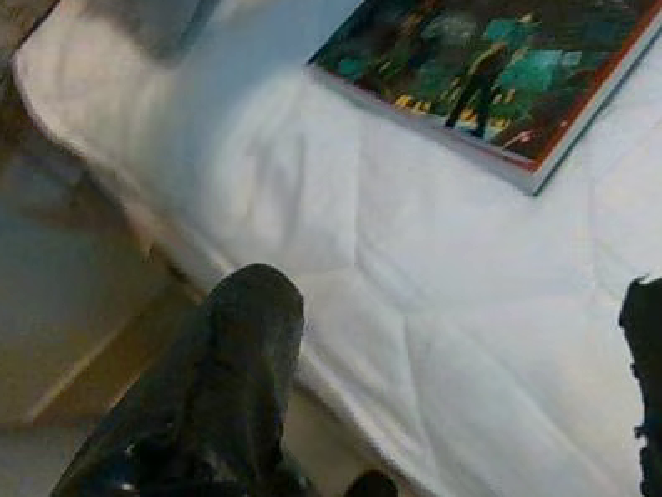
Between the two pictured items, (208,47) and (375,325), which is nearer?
(375,325)

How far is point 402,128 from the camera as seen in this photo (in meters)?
0.306

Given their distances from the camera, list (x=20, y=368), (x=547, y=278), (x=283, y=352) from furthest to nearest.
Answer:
(x=20, y=368)
(x=547, y=278)
(x=283, y=352)

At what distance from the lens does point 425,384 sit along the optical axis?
27.7cm

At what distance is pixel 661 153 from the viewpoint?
0.253 m

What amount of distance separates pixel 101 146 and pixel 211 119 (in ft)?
0.318

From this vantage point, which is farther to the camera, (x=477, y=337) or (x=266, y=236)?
(x=266, y=236)

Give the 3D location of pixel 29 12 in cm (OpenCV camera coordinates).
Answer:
(-21.0, -16.6, 49.8)

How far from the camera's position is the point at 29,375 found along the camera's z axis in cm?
93.5

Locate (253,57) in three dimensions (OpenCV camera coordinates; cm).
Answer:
(-4.1, -10.3, 37.1)

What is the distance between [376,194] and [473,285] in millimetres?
63

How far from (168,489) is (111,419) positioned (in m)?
0.010

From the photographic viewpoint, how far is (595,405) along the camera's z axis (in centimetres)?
23.3

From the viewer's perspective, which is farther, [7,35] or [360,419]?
[7,35]

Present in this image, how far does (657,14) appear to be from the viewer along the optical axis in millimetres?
276

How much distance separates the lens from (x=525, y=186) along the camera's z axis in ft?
0.877

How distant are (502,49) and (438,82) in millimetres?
32

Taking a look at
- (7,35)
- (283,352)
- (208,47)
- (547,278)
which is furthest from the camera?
(7,35)

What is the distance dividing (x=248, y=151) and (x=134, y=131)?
94 millimetres

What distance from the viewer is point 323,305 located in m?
0.314

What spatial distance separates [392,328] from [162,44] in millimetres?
229

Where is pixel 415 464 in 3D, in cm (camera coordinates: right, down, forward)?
(3.7, 9.4, 29.5)

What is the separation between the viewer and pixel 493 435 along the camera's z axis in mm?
257
